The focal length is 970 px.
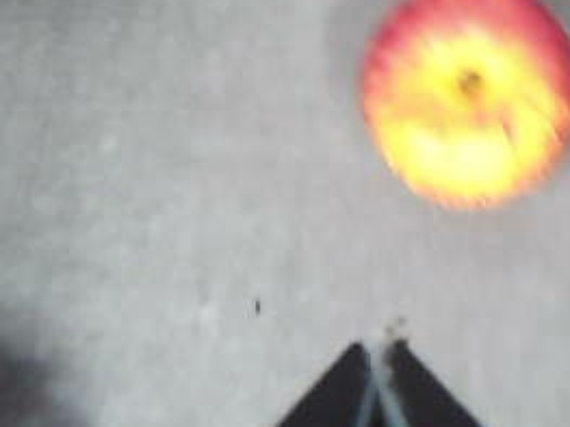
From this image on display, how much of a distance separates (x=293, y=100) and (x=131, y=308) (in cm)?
10.8

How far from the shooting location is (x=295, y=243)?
385mm

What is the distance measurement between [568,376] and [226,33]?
0.199 m

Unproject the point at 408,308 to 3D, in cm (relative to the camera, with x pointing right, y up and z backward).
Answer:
(4.6, -3.6, -36.2)

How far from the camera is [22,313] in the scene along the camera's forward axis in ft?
1.417

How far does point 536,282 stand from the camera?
0.343 m

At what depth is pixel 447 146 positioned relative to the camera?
0.305 meters

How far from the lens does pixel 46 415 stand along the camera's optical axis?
0.417 meters

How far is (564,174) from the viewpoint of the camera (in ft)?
1.134

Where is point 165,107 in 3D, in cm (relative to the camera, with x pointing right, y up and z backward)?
(-5.0, 4.5, -42.1)

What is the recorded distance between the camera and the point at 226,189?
40.2 centimetres

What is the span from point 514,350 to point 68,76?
0.232 metres

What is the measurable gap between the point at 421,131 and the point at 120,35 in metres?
0.181

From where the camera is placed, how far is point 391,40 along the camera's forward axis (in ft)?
1.035

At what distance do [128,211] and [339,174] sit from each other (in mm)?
95

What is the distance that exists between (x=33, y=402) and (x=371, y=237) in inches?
6.31

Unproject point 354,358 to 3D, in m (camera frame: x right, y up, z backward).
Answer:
(0.009, -0.018, -0.120)

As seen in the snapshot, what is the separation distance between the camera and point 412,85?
310mm
